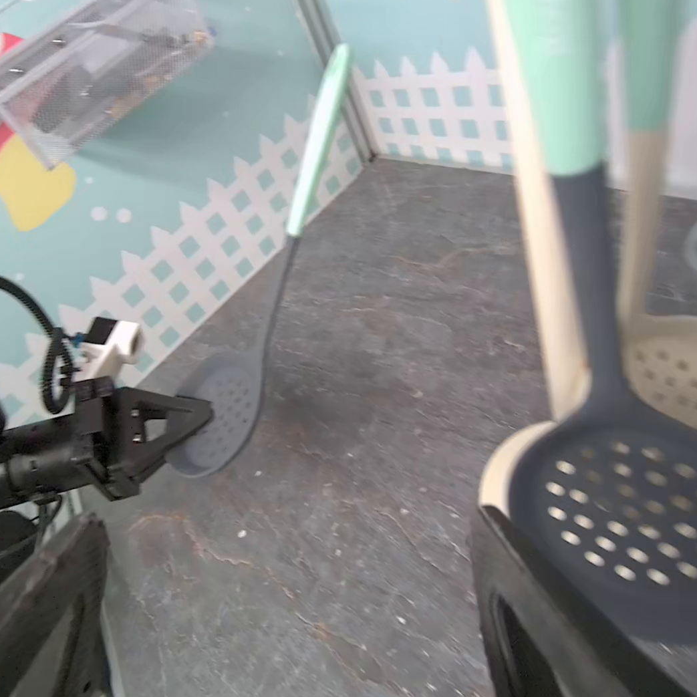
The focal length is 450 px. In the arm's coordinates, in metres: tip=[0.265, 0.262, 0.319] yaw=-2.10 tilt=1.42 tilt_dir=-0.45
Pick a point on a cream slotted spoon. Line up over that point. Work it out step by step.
Cream slotted spoon: at (694, 379)
Where the gripper would land: below the picture
Error right in the picture ~ 0.160 m
Error up in the picture ~ 0.124 m
Picture right, in the arm's axes = (cos(yaw), sin(yaw)) = (cos(-2.10), sin(-2.10)) = (-0.505, -0.863)
Picture up, in the arm's axes = (-sin(yaw), cos(yaw)) = (0.863, -0.505)
Move = error right * picture right + error up * picture up = 0.160 * (-0.505, -0.863) + 0.124 * (0.863, -0.505) = (0.026, -0.201) m
New position = tip + move = (0.265, 0.262) + (0.026, -0.201) = (0.291, 0.061) m
Length of the move = sqrt(0.026**2 + (-0.201)**2) = 0.203 m
Lined up to begin with (within 0.02 m)? 0.203 >= 0.02, so no
